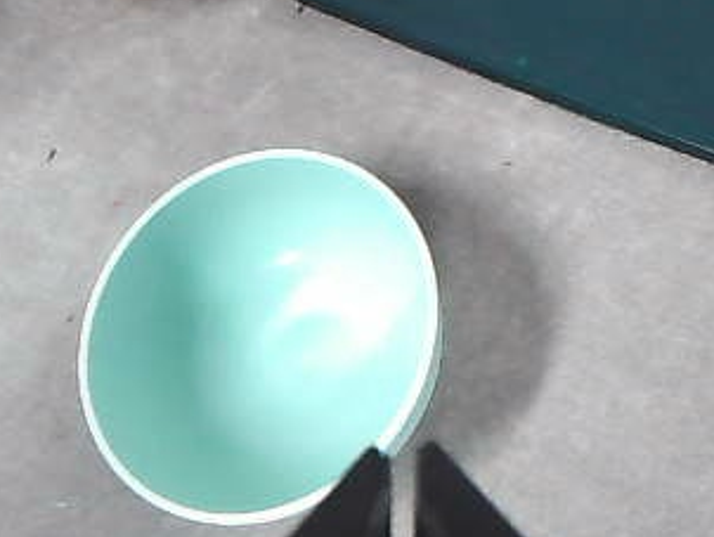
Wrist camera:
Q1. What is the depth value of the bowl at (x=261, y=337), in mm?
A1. 394

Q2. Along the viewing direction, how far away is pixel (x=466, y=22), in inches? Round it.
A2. 16

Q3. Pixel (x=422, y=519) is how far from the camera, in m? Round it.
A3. 0.10

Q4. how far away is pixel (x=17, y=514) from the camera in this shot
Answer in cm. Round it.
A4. 40

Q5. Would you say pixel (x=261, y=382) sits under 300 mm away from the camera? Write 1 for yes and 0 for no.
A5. 0

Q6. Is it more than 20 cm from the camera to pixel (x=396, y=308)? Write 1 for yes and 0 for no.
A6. 1

